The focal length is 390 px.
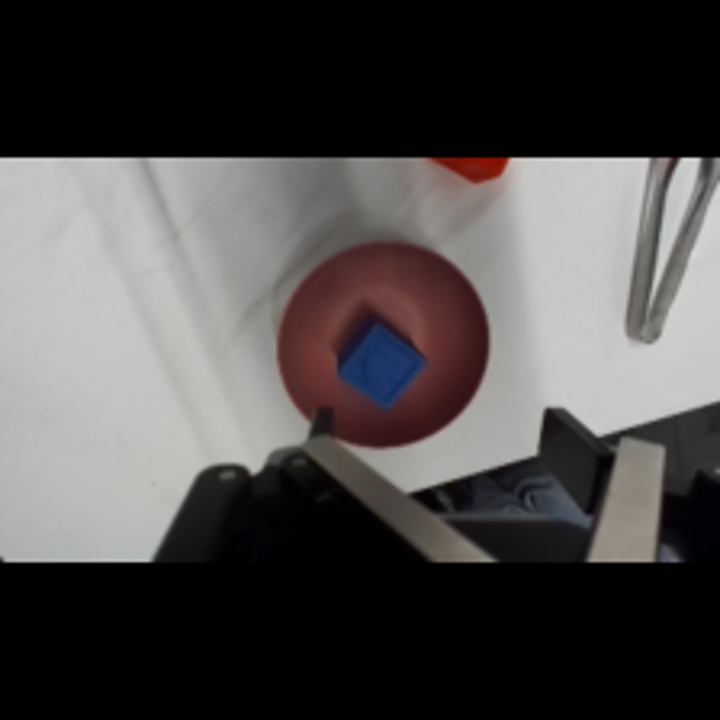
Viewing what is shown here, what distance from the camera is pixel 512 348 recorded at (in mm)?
387

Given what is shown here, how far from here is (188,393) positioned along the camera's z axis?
1.240 ft

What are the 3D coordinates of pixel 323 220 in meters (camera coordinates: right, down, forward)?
(-0.034, -0.127, 0.340)

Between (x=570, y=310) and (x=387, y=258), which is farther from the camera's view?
(x=570, y=310)

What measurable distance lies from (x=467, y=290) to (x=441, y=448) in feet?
0.590

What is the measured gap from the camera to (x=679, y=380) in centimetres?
40.9

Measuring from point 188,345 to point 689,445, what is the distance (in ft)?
5.606

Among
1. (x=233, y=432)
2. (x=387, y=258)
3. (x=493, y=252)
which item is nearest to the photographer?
(x=387, y=258)

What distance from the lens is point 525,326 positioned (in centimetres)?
38.1

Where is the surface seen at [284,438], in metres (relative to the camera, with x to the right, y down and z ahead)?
(-0.079, 0.076, 0.399)

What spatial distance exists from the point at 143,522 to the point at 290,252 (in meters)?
0.327

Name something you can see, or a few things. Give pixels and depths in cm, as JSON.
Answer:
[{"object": "pink bowl", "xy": [310, 319], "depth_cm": 34.7}, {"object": "blue cube", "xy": [380, 361], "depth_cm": 33.0}]

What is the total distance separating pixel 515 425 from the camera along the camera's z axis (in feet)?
1.355

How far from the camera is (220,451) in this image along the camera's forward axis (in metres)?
0.398

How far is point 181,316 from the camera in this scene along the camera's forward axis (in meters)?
0.356

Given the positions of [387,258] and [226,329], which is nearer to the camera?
[387,258]

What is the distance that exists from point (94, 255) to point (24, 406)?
0.546 feet

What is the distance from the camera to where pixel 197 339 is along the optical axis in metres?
0.363
